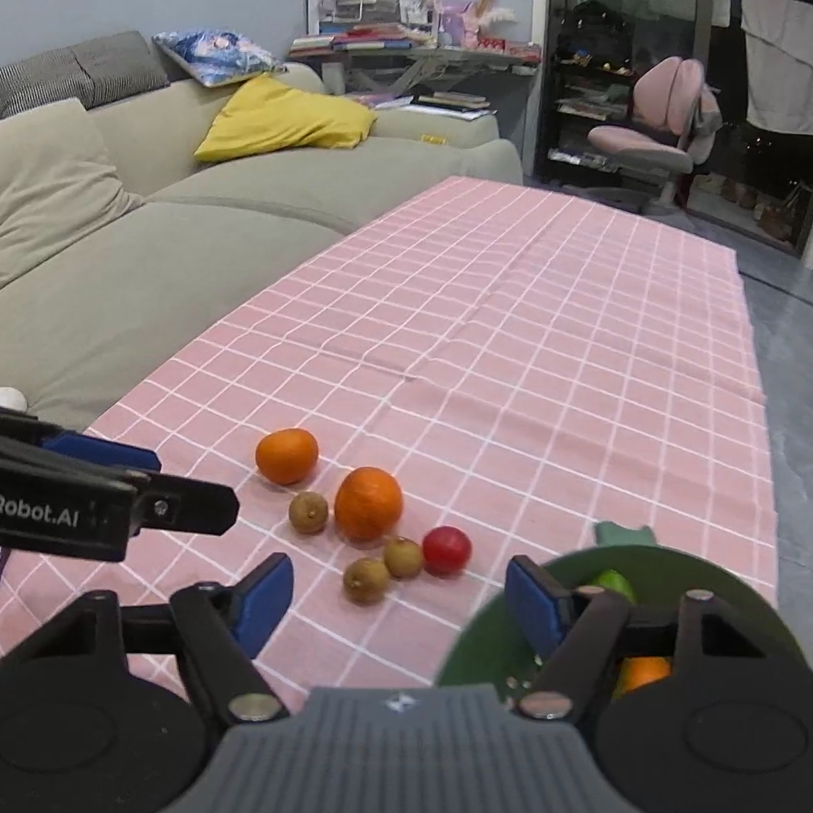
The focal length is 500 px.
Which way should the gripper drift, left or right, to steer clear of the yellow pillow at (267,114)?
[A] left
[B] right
B
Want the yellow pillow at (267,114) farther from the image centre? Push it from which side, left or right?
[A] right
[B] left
A
